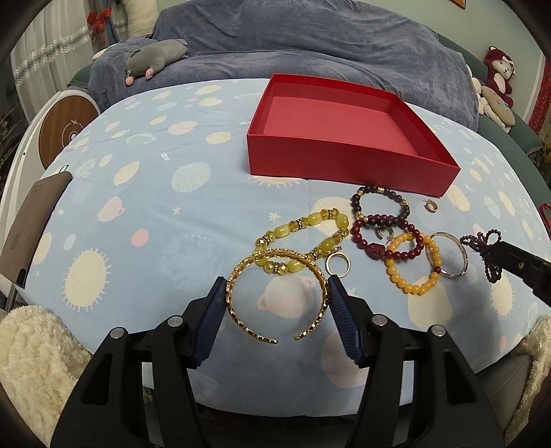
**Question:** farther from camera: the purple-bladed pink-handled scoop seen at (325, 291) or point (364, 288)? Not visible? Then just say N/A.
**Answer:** N/A

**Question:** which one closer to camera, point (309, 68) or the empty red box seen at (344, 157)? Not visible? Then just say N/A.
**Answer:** the empty red box seen at (344, 157)

